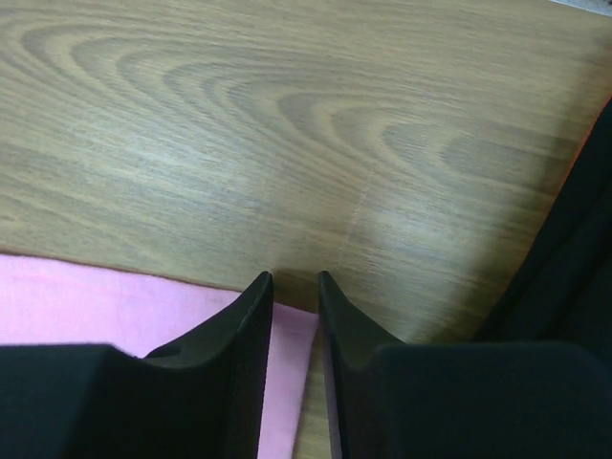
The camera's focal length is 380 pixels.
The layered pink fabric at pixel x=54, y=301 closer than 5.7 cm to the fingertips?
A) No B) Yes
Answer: A
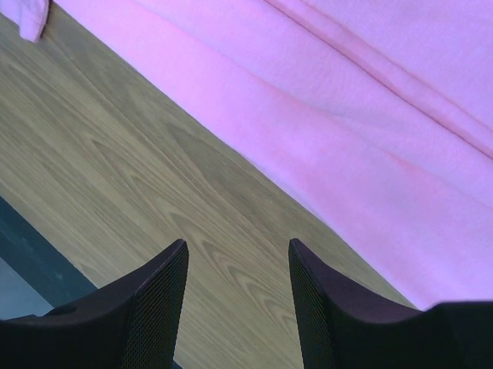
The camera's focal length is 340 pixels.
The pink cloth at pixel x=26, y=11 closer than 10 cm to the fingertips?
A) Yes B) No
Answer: B
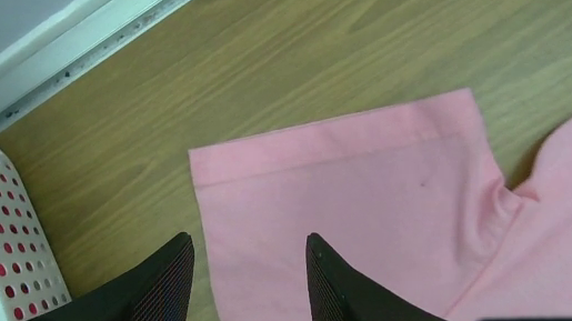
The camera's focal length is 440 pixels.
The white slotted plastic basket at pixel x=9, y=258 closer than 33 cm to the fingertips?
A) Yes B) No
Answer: A
